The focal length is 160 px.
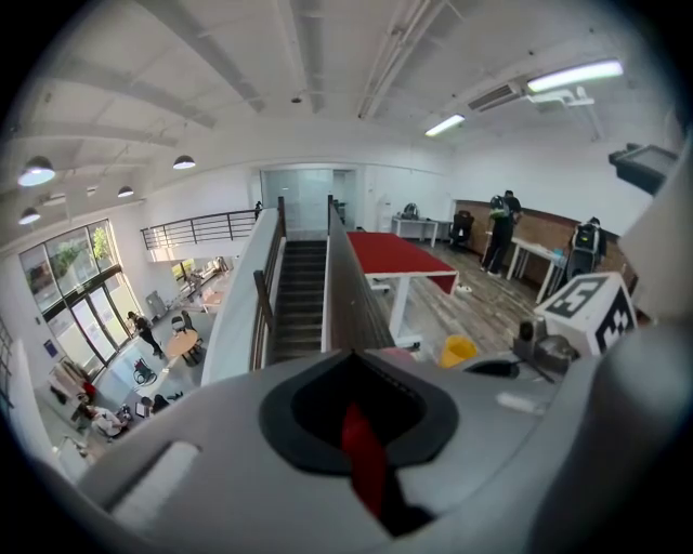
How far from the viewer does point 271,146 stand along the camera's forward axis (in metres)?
3.06

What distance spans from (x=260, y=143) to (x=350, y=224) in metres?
3.61

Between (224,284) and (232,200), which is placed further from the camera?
(224,284)

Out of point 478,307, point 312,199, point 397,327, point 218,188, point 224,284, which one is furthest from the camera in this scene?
point 224,284

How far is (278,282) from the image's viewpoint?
125.52 inches

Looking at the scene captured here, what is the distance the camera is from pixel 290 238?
4.43 m

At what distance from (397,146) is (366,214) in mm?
1925

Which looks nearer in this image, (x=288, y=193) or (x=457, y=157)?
(x=457, y=157)

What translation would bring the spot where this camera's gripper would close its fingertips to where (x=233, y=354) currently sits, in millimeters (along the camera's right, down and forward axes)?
(-1378, 964, 1494)

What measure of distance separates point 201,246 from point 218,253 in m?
0.58

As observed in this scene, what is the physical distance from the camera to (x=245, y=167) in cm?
315.7

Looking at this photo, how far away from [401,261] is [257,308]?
7.796 feet

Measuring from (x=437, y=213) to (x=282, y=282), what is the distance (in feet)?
14.51

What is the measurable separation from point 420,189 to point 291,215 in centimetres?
388.1

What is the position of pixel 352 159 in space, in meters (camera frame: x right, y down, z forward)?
(0.133, -2.633, 3.421)

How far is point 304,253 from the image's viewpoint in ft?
12.36

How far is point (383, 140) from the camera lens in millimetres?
3267

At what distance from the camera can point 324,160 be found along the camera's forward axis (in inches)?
132.62

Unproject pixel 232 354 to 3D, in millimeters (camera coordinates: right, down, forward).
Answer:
(-1366, 1005, 1579)

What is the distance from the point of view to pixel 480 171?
2.71 meters

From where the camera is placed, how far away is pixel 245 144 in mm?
2915

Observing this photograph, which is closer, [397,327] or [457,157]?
[397,327]

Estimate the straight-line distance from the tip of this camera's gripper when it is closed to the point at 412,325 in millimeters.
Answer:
1408

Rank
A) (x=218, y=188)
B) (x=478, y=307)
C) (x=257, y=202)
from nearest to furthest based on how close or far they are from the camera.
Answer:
(x=478, y=307) < (x=218, y=188) < (x=257, y=202)

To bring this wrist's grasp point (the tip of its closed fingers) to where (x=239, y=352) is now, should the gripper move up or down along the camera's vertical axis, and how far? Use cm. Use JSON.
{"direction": "down", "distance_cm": 100.1}

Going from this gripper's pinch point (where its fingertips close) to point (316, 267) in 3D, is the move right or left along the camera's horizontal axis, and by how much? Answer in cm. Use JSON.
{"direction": "left", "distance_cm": 67.8}

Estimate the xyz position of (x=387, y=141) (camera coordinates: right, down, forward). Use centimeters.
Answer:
(97.8, -314.8, 328.1)
